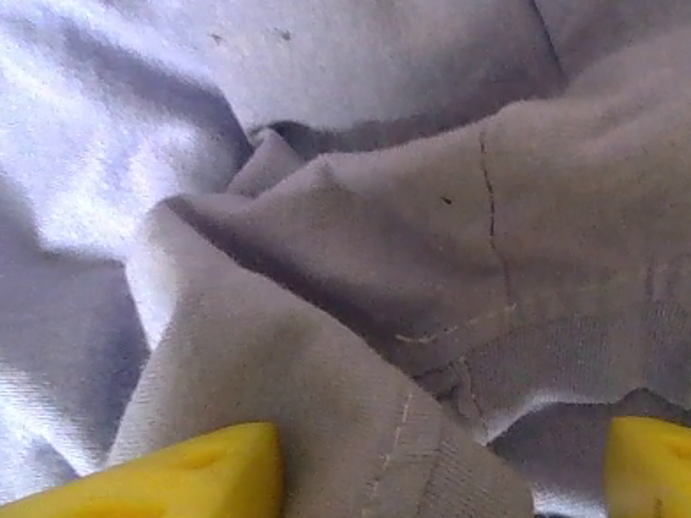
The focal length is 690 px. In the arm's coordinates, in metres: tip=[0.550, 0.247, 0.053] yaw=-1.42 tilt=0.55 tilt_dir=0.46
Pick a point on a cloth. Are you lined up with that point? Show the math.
Cloth: at (513, 88)
Where the gripper would land: (444, 451)
Error right in the picture ≈ 0.009 m
Error up in the picture ≈ 0.053 m
Picture right, in the arm's axes = (cos(yaw), sin(yaw)) = (cos(-1.42), sin(-1.42)) = (0.150, -0.989)
Picture up, in the arm's axes = (-sin(yaw), cos(yaw)) = (0.989, 0.150)
Move = error right × picture right + error up × picture up = 0.009 × (0.150, -0.989) + 0.053 × (0.989, 0.150) = (0.054, -0.001) m
Target = tip + move = (0.550, 0.247) + (0.054, -0.001) = (0.604, 0.246) m
Length of the move = √(0.054² + (-0.001)²) = 0.054 m
Lined up (within 0.02 m)? 0.054 ≥ 0.02, so no
